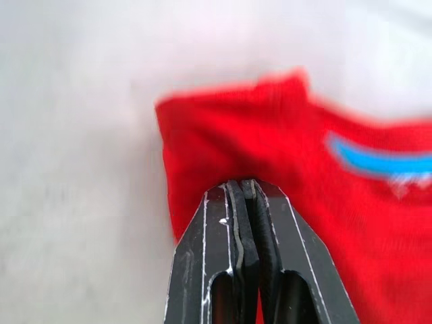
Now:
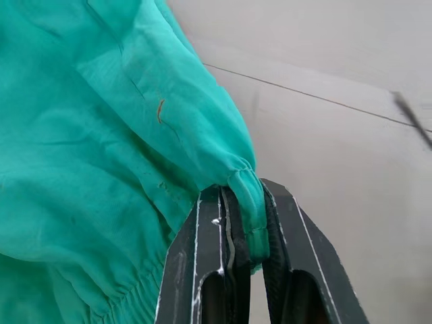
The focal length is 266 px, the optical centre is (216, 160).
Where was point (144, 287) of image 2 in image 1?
out of view
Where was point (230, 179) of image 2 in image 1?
moved
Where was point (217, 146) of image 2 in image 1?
moved
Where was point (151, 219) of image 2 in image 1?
out of view
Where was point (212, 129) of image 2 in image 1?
moved
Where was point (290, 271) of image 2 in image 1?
on the gripper
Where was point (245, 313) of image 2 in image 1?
on the gripper
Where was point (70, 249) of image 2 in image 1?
out of view
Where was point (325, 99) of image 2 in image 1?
out of view
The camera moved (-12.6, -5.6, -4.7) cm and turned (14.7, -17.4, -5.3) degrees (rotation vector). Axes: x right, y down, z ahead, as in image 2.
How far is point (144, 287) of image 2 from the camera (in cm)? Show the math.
In image 1: out of view, so can't triangulate
Depth ≈ 10.4 cm
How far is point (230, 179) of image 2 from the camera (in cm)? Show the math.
In image 1: it moved, so can't triangulate
Depth ≈ 7.8 cm
